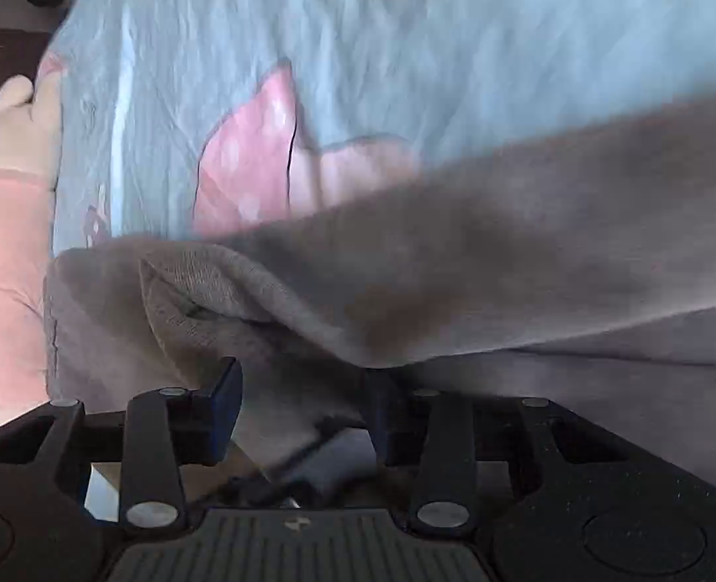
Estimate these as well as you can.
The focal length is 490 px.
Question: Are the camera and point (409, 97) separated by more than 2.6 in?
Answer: yes

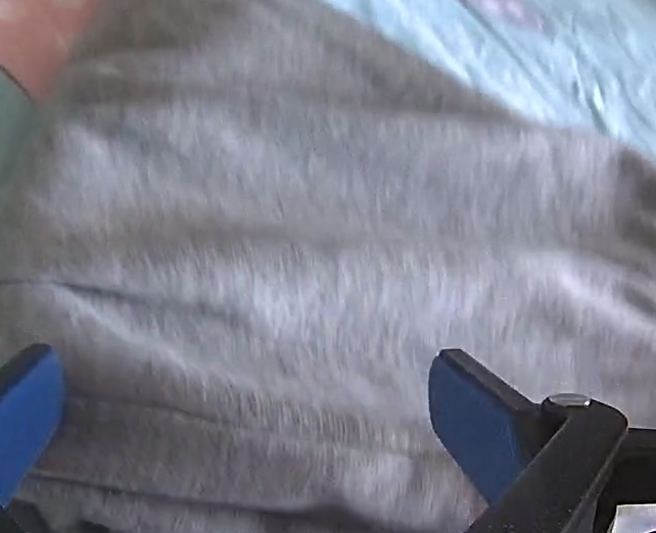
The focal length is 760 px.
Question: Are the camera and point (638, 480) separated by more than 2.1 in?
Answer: yes

